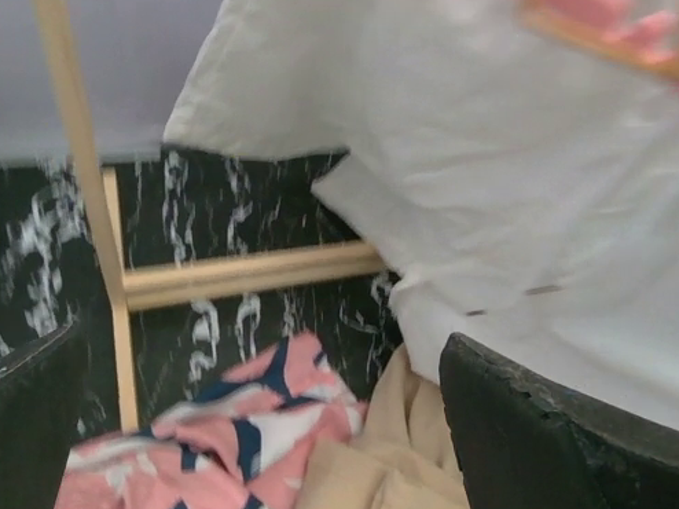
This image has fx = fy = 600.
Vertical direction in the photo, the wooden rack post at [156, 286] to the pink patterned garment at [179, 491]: down.
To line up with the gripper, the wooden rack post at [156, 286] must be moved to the right in this image.
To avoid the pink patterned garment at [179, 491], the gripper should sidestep right.
